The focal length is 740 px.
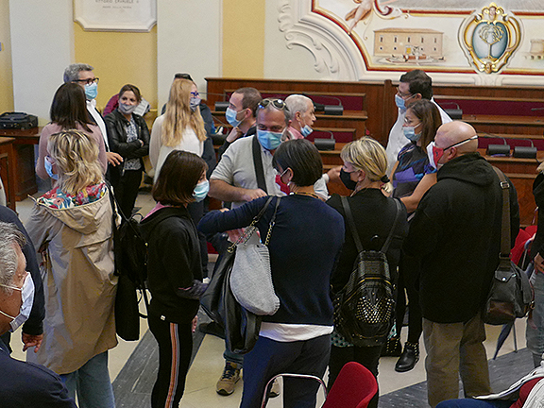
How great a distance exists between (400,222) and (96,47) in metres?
6.58

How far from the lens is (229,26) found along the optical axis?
8757 millimetres

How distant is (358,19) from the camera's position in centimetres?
867

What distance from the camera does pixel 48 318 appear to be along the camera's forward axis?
3.20 m

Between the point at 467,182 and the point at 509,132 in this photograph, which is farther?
the point at 509,132

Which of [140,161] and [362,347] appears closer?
[362,347]

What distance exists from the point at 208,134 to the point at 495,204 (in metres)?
2.77

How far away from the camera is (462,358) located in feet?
11.9

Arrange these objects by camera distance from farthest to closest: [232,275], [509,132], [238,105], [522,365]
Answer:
[509,132], [238,105], [522,365], [232,275]

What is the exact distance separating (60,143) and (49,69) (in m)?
6.09

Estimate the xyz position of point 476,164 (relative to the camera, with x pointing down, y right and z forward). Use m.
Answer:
(-0.18, 0.93, 3.35)

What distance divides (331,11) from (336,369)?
6118 millimetres

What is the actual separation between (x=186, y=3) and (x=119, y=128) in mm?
3214

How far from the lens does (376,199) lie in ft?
10.3

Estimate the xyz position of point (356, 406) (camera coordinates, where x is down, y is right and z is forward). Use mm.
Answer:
(730, 304, 2686)

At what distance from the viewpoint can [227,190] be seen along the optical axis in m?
4.09

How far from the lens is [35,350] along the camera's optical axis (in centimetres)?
316

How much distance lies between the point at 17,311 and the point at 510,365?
138 inches

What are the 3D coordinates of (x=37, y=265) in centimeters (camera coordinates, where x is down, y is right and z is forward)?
(24, -90, 282)

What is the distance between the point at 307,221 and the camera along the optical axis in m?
2.87

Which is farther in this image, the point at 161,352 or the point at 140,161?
the point at 140,161

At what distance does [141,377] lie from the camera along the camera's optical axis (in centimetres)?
427

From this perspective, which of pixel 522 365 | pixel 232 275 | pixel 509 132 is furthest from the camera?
pixel 509 132
